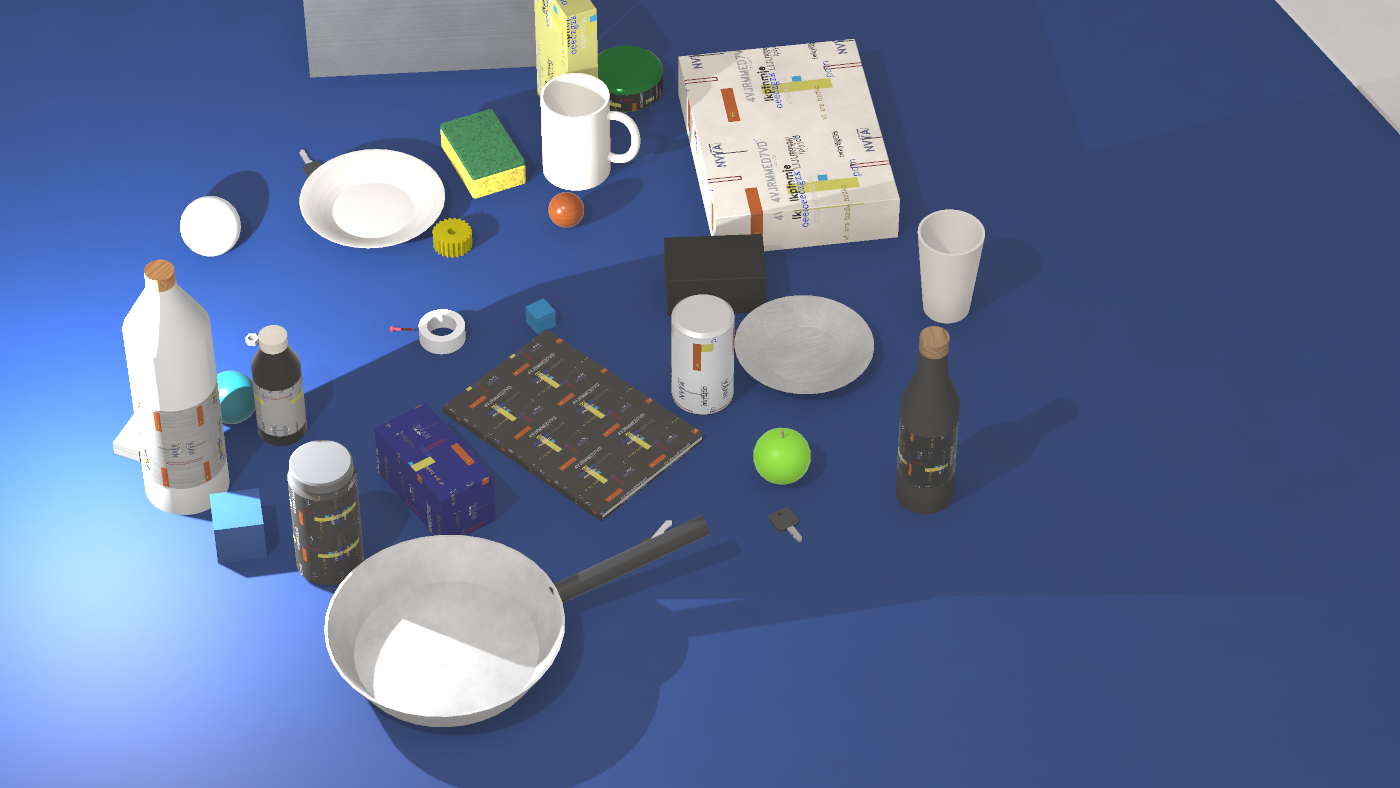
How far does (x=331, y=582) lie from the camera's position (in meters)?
4.002

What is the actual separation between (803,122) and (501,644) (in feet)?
2.601

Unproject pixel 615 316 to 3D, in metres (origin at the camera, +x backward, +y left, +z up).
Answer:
(-4.286, 0.092, 0.085)

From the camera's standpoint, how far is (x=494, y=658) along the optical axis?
3939 millimetres

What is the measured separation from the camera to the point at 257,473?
4.120 metres

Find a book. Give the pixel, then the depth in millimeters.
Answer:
(573, 424), 4158 millimeters

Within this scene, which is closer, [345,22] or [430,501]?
[430,501]

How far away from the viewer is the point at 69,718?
153.08 inches

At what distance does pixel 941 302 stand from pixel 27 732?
42.89 inches

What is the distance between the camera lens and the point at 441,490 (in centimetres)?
400.9

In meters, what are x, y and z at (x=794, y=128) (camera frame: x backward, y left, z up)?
(-4.411, -0.106, 0.298)

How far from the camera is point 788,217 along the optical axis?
170.30 inches

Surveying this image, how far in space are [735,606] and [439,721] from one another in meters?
0.340

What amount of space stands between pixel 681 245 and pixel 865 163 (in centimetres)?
24.1

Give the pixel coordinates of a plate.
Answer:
(372, 198)

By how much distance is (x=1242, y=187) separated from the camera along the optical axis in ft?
14.545

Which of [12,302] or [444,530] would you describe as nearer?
[444,530]

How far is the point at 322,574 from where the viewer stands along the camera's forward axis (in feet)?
13.101

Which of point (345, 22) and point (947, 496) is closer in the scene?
point (947, 496)
